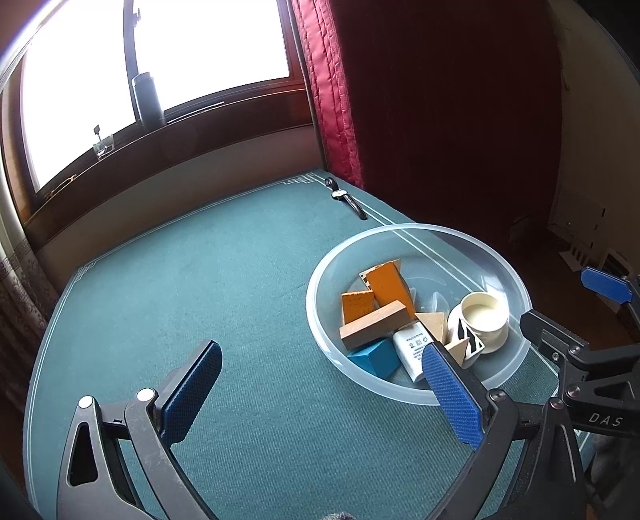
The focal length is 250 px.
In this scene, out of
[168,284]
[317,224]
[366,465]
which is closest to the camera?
[366,465]

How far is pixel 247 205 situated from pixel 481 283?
0.463 metres

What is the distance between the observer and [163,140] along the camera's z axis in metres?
0.471

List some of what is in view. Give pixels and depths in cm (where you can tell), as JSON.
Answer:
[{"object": "clear plastic bowl", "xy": [508, 272]}, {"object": "window sill", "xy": [168, 128]}, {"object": "small white box", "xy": [412, 348], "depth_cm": 18.1}, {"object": "mat", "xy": [180, 280], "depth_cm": 33.4}, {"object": "wristwatch", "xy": [345, 197], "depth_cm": 43.0}, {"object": "red curtain", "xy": [420, 100], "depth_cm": 40.6}]

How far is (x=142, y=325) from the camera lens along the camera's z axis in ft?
0.878

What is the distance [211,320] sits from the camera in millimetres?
264

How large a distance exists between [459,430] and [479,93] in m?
0.783

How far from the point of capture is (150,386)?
19.7 centimetres

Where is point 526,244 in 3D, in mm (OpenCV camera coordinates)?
(1171, -150, 1027)

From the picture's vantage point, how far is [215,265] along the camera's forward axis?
34.8 centimetres

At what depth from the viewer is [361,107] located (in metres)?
0.389

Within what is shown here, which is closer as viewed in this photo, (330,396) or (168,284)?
(330,396)

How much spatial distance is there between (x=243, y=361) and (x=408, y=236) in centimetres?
24.8

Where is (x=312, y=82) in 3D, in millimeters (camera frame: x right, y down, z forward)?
(-18, -445, 458)

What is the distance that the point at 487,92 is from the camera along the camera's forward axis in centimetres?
45.2

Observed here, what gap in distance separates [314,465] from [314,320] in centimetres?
12.1

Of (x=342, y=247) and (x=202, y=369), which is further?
(x=342, y=247)

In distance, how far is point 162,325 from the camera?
0.265 metres
